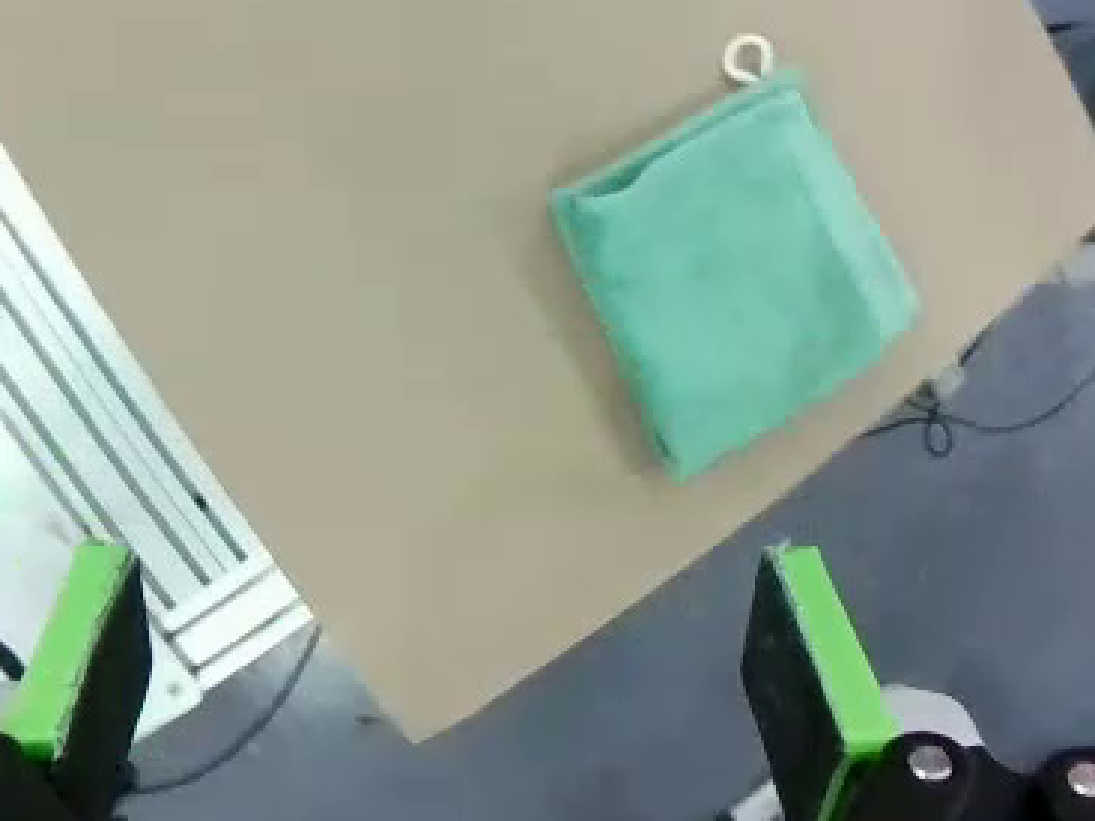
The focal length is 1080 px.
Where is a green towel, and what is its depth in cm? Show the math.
Location: (744, 282)
Opposite edges: (660, 141), (806, 405)
Size in pixels = sqrt((806 - 660)**2 + (405 - 141)**2) = 302 px
Real size ~ 17.2 cm
Distance from the camera = focal length * real size / size in pixels = 1080 * 17.2 / 302 = 61.5 cm
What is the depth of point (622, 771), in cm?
155.5
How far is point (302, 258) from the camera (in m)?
0.568
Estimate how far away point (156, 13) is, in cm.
55.2
